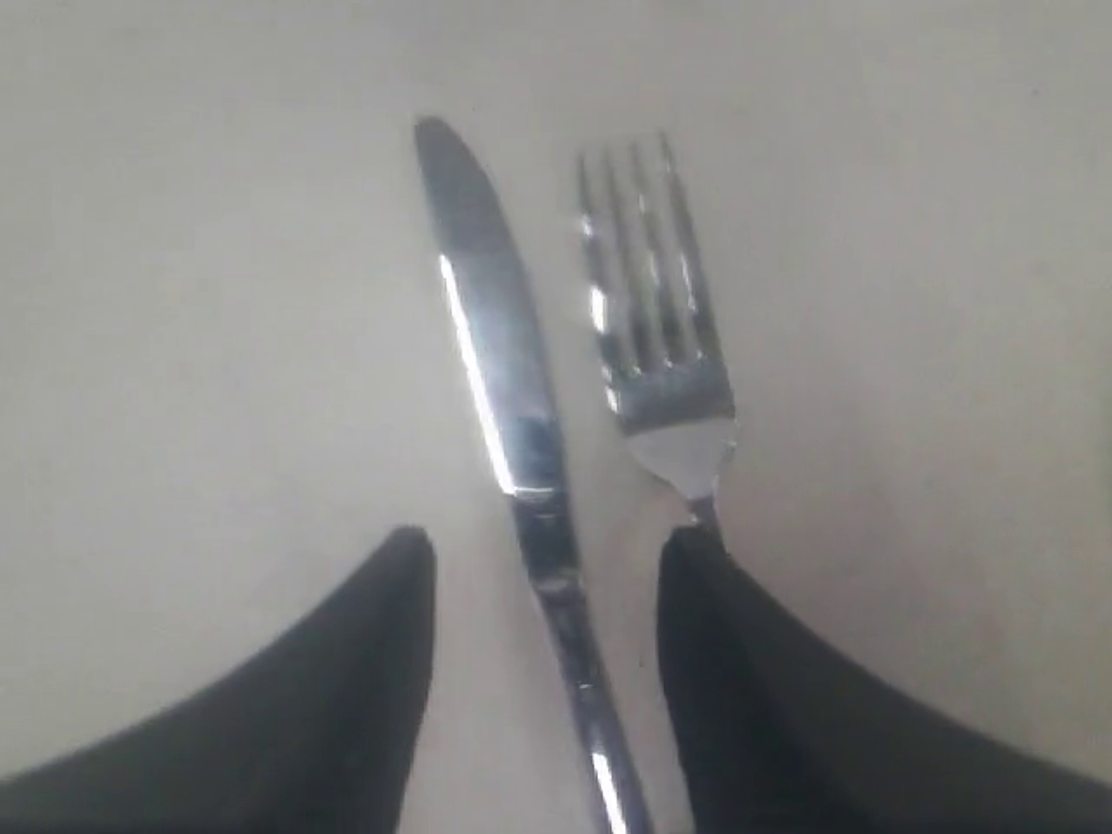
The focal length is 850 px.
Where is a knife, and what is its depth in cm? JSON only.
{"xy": [494, 350], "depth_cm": 19.7}
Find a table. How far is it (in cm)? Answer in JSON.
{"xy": [207, 263], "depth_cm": 20.5}
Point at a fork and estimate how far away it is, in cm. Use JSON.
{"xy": [654, 313], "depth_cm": 19.3}
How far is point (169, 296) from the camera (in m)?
0.20
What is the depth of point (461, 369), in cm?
19.8
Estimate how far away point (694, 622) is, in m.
0.10
